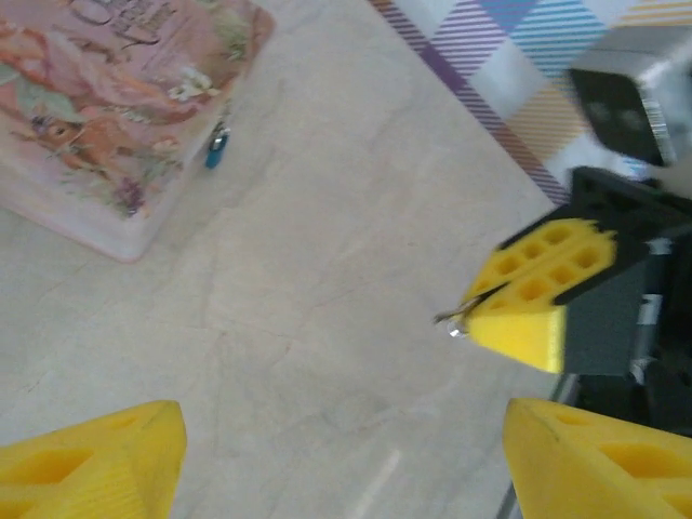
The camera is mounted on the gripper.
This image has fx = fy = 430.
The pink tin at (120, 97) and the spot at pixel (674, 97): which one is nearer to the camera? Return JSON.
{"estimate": "spot at pixel (674, 97)"}
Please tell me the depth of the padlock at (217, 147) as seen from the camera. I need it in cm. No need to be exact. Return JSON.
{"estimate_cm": 35}
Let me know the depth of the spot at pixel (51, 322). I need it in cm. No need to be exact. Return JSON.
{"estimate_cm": 29}
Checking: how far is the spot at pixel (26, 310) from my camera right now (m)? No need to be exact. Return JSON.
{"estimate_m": 0.29}
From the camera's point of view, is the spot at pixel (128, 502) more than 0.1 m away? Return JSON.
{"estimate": false}
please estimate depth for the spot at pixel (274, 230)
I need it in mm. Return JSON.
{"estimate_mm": 395}
